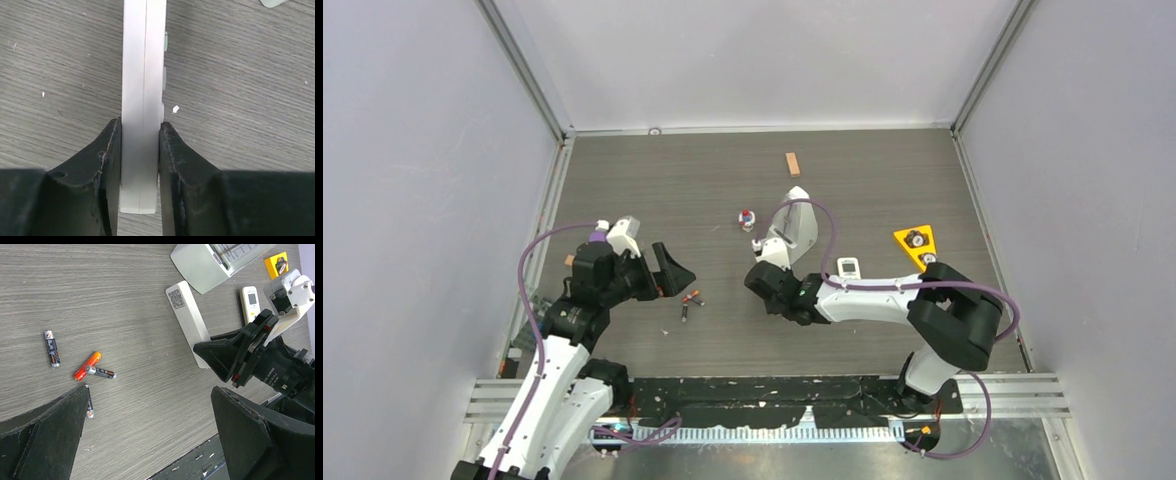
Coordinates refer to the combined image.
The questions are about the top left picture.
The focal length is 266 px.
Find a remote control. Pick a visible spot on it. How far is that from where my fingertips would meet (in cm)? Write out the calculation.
Where the fingertips would meet: pixel (140, 127), depth ≈ 14.9 cm
Remote control: pixel (145, 41), depth ≈ 12.0 cm
Ahead = object depth − fingertip depth = 12.0 − 14.9 = -2.9 cm
Right of the fingertips ≈ 0.2 cm
Down from the fingertips ≈ -4.2 cm
Straight-line distance = √(ahead² + right² + down²) = √((-2.9)² + 0.2² + (-4.2)²) = 5.1 cm
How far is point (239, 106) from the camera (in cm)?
16.4
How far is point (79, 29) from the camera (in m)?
0.15
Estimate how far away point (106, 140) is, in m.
0.11
